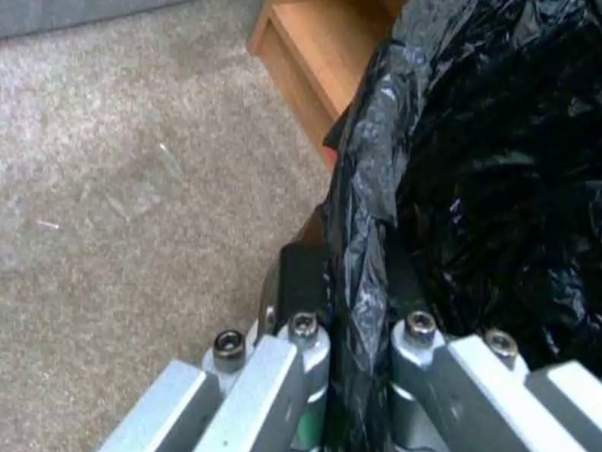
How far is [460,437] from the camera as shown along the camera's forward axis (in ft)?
0.259

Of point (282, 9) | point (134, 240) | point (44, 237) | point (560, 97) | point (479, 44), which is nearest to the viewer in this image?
point (479, 44)

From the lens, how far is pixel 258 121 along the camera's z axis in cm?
49.7

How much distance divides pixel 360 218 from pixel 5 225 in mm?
325

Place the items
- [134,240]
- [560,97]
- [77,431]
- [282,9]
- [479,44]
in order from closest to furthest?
[479,44]
[560,97]
[77,431]
[134,240]
[282,9]

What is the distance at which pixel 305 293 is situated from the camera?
105 mm

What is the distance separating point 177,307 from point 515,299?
27.7cm

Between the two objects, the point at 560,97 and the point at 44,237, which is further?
the point at 44,237

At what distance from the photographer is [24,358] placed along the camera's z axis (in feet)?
0.899

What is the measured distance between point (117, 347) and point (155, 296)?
4.7 cm

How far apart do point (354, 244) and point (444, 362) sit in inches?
1.29

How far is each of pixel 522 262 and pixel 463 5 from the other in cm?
12.3

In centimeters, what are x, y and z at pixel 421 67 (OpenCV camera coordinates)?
(4.0, -4.0, 12.5)

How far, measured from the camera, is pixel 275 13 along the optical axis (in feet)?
1.644

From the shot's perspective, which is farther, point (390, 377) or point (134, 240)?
point (134, 240)

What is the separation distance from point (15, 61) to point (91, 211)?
0.136 meters

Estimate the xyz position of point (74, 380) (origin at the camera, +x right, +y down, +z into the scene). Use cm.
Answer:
(-17.5, 8.9, 28.3)

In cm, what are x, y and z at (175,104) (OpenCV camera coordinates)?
(-14.8, -10.7, 43.9)

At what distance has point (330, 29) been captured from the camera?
0.550 m

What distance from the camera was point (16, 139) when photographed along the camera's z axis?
331mm

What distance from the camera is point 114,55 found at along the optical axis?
1.376ft

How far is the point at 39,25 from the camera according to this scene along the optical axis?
367mm

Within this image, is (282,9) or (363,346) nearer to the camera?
(363,346)
